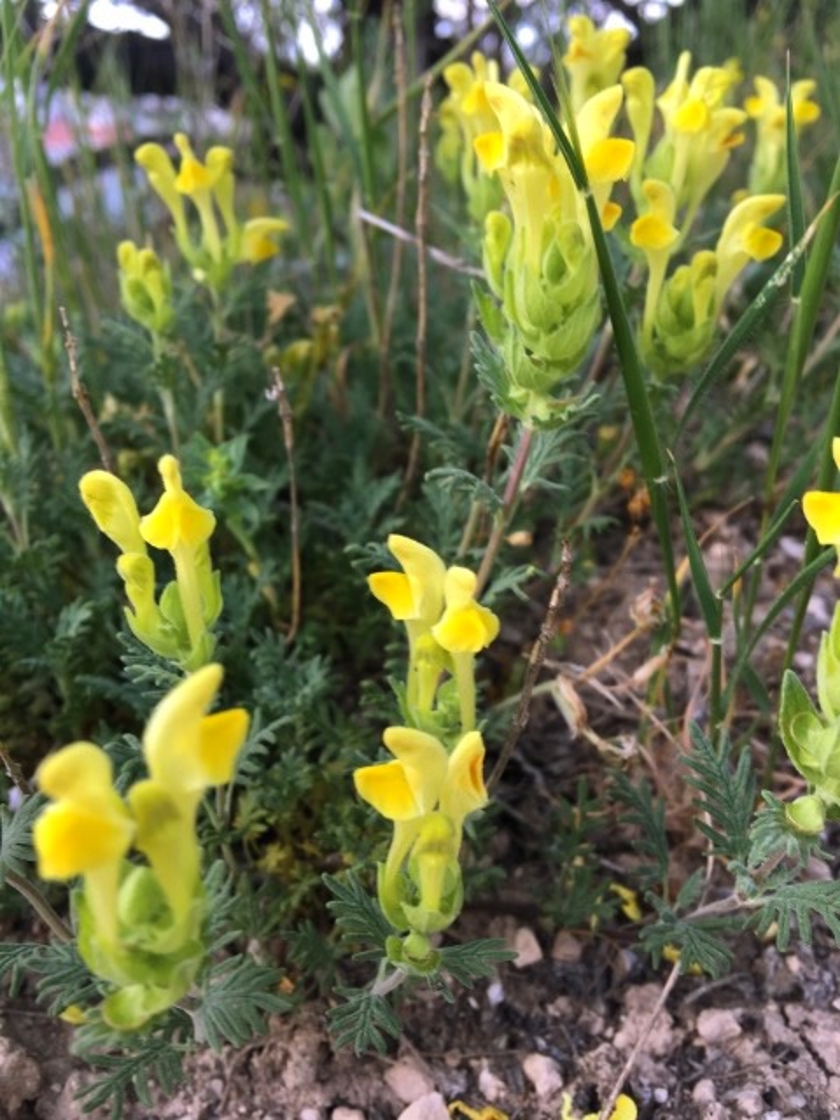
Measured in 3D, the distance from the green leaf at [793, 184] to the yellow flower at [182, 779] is 13.6 centimetres.
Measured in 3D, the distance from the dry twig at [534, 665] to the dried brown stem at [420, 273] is 9.9 centimetres.
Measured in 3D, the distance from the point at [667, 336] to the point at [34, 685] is 13.1 centimetres.
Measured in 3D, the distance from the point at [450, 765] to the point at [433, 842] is 1.1 centimetres.
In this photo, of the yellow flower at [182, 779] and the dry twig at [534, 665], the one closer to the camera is the yellow flower.
